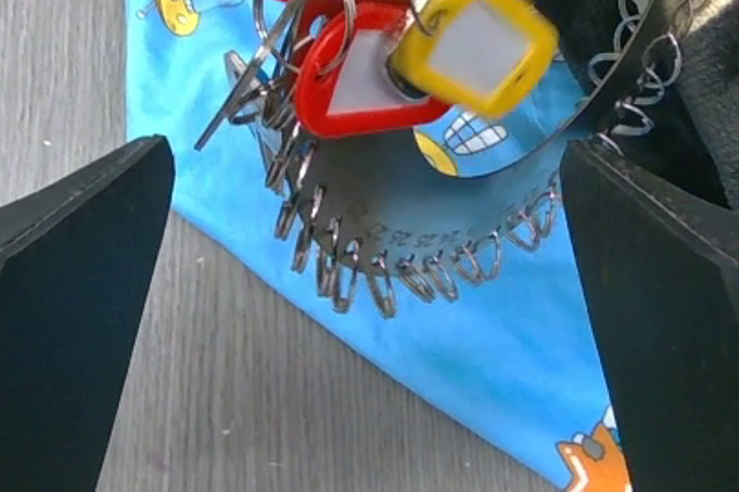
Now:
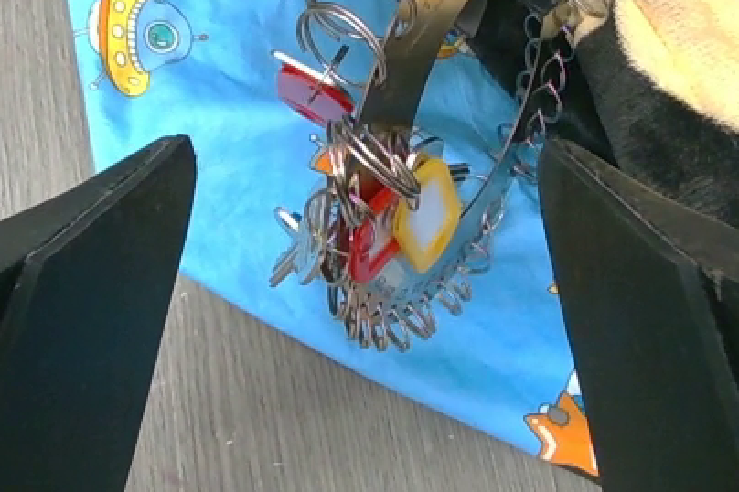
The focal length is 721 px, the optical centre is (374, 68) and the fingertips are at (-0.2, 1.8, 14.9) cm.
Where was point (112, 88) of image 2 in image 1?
[159, 22]
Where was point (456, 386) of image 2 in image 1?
[486, 399]
